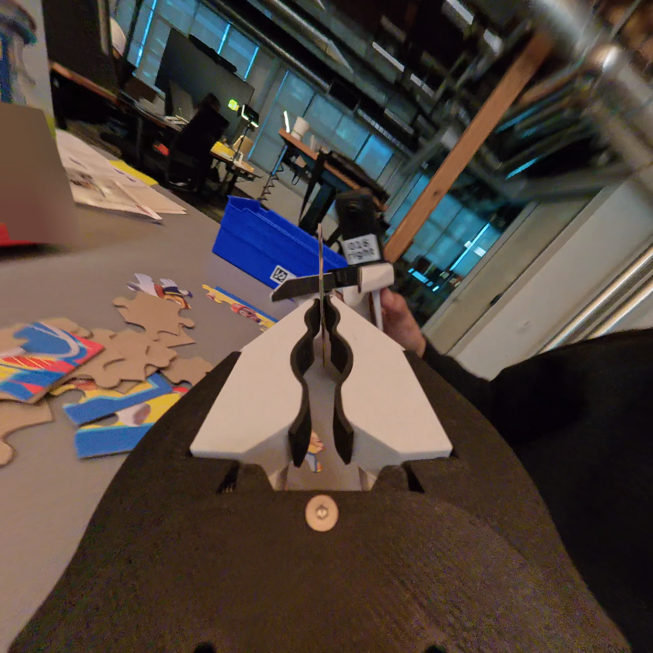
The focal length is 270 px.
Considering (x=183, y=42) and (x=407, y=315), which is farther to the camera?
(x=183, y=42)

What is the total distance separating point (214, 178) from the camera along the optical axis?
171.85 inches

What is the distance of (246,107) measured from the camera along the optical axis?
339.6cm

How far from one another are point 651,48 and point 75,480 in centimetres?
402.3

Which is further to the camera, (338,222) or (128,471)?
(338,222)

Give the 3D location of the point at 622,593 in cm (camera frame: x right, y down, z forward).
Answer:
(20.5, 18.5, 19.0)

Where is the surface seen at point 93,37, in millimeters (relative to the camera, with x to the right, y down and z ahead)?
(-256, -317, 300)

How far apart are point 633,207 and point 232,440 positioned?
3843 mm

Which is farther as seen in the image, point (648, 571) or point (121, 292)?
point (121, 292)

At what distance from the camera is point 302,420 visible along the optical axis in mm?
72

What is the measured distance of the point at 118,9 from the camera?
4561 mm

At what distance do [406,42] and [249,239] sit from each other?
4.669m

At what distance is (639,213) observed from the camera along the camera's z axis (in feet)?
8.117

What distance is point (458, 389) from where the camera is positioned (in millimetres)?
374

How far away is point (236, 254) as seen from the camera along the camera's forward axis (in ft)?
1.630

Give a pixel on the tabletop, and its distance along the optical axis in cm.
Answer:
(106, 254), 30.6 cm

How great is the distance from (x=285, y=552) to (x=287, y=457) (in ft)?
0.087

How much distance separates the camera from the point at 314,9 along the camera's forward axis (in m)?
3.618
